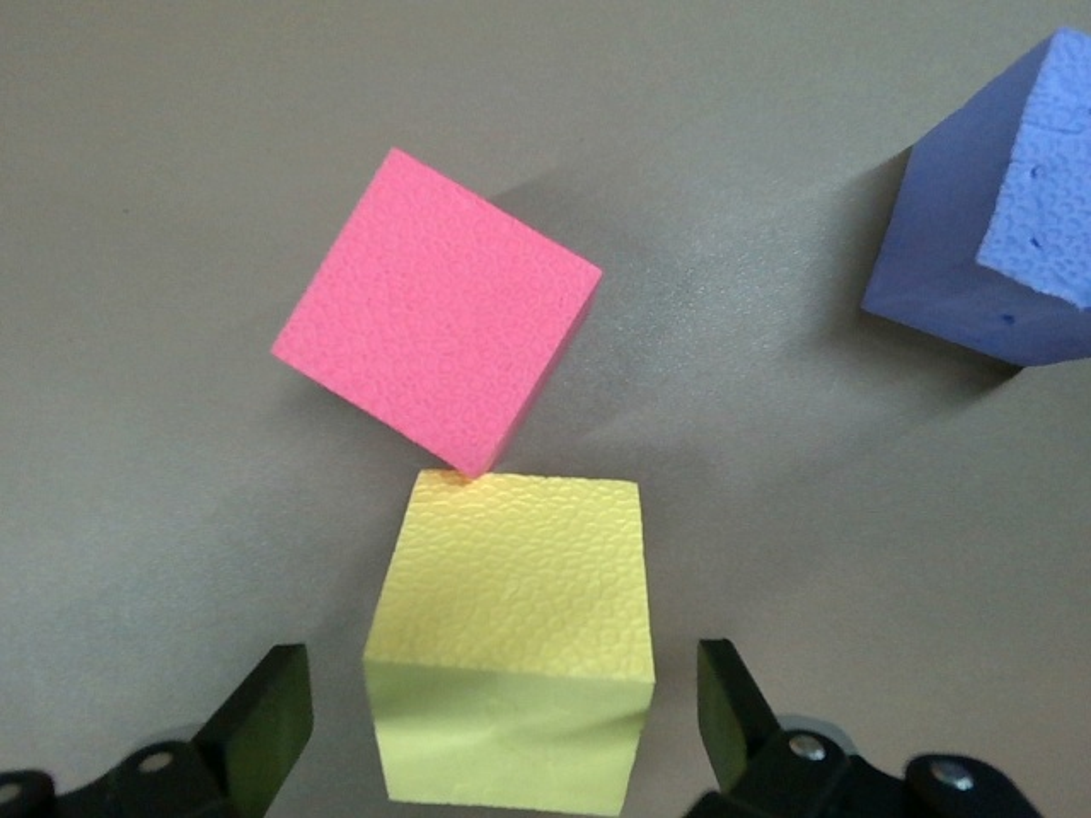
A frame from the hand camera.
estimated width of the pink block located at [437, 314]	6.1 centimetres
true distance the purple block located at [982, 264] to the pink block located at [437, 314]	13.1 centimetres
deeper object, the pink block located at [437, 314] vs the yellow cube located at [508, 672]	The pink block
